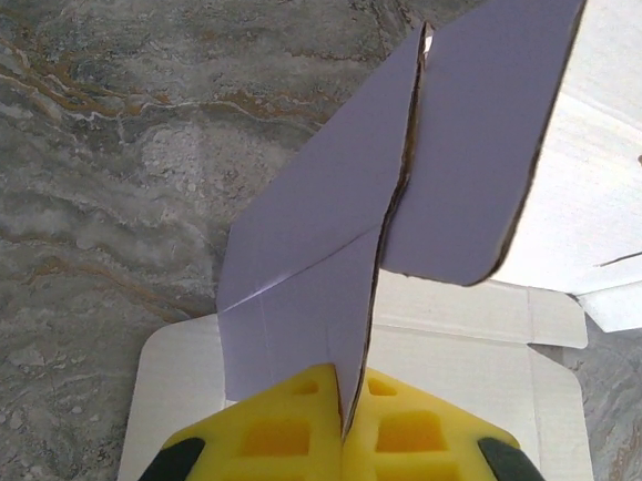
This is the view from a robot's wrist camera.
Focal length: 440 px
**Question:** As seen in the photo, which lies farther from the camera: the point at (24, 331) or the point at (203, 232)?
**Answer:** The point at (203, 232).

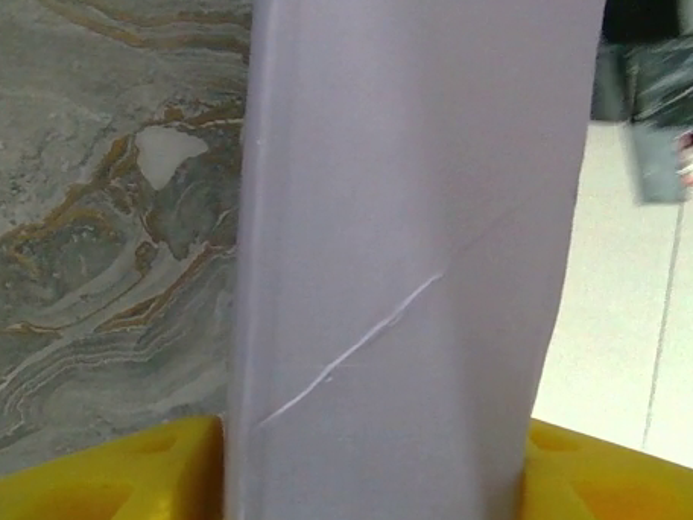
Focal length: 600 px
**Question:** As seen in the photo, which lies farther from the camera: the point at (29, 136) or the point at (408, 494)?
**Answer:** The point at (29, 136).

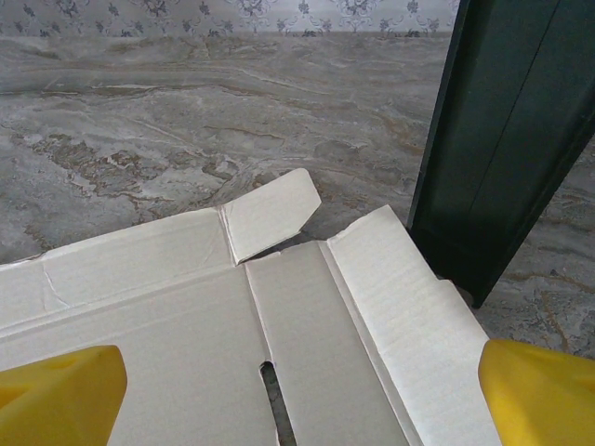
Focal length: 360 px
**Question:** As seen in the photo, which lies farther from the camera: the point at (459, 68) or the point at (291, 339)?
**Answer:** The point at (291, 339).

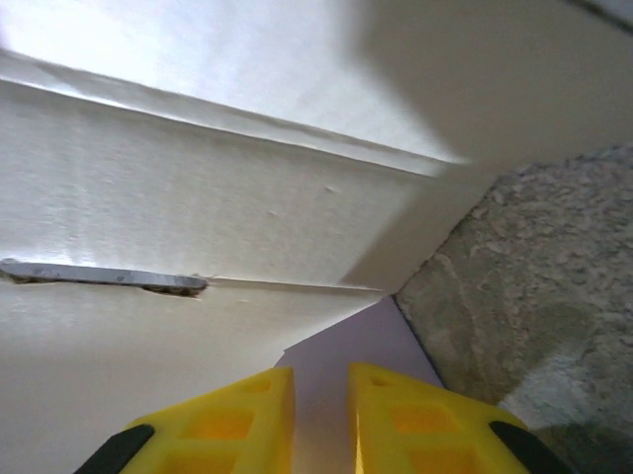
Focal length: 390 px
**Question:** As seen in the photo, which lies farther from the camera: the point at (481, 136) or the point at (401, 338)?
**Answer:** The point at (401, 338).

